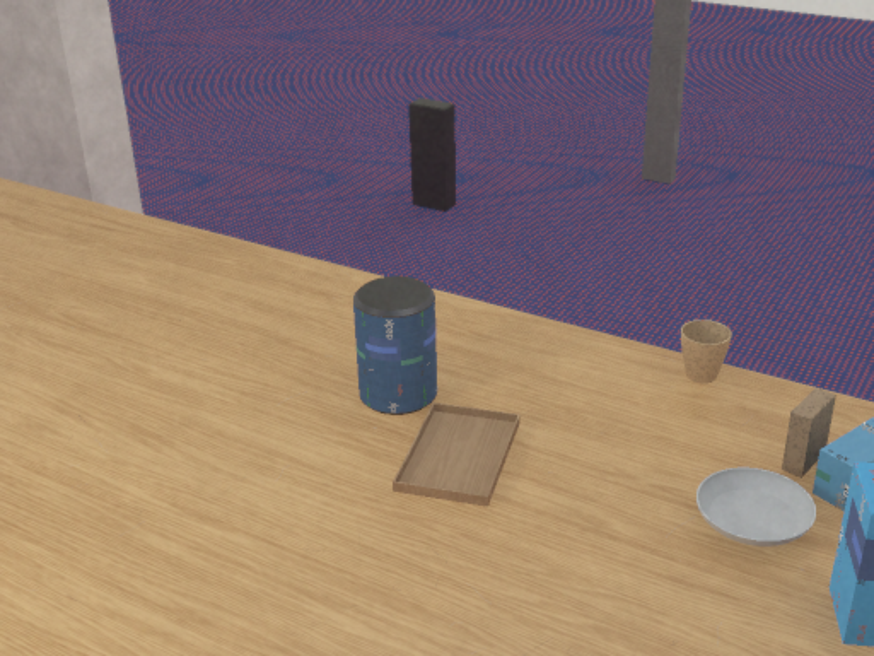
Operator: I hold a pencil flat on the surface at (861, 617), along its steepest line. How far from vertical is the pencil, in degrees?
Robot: 0
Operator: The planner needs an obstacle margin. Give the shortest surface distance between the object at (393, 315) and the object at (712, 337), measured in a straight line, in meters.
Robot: 0.232
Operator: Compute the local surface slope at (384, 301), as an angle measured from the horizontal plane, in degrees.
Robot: 1
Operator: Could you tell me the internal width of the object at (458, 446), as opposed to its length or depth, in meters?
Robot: 0.078
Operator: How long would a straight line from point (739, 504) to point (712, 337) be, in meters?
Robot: 0.221
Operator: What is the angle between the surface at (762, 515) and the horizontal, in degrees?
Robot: 0
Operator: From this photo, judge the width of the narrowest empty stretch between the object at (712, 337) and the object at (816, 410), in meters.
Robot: 0.111
